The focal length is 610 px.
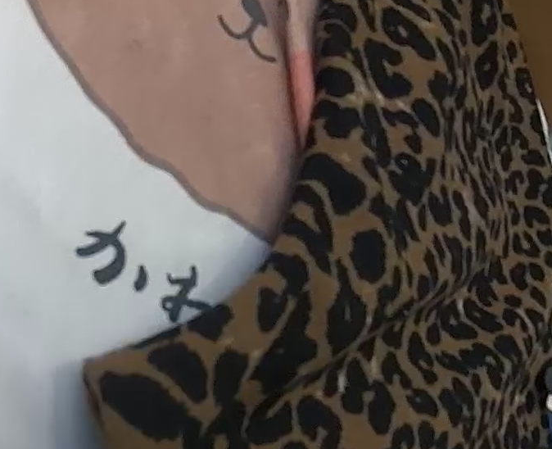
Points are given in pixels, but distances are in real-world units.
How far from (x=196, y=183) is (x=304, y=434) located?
0.090 metres

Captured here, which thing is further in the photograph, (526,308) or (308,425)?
(526,308)

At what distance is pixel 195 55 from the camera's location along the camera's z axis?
19.5cm

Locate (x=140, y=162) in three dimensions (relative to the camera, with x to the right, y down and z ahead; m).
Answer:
(-0.038, -0.018, 0.170)

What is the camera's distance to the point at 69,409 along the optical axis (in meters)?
0.136

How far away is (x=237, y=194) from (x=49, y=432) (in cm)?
9.8

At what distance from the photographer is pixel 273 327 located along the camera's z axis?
0.182 meters

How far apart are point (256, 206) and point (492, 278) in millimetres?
218

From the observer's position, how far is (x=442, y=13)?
31.9cm

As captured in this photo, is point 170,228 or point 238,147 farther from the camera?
point 238,147

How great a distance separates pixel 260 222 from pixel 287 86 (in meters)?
0.060

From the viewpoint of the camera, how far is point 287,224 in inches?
7.89

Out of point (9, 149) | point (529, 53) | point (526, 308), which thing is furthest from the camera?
point (529, 53)

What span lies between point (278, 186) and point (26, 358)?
0.112 m

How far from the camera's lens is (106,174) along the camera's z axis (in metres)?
0.160

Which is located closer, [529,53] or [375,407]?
[375,407]

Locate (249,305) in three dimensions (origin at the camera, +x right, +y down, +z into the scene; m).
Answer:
(-0.008, 0.024, 0.178)

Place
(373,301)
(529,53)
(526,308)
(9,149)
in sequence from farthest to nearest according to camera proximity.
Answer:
(529,53) → (526,308) → (373,301) → (9,149)

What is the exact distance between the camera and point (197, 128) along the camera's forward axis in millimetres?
190

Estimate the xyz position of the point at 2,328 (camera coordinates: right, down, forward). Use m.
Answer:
(-0.062, 0.023, 0.127)

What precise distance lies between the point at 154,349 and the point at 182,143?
0.216ft

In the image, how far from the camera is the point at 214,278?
0.184m

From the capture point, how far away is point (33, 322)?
0.439 ft
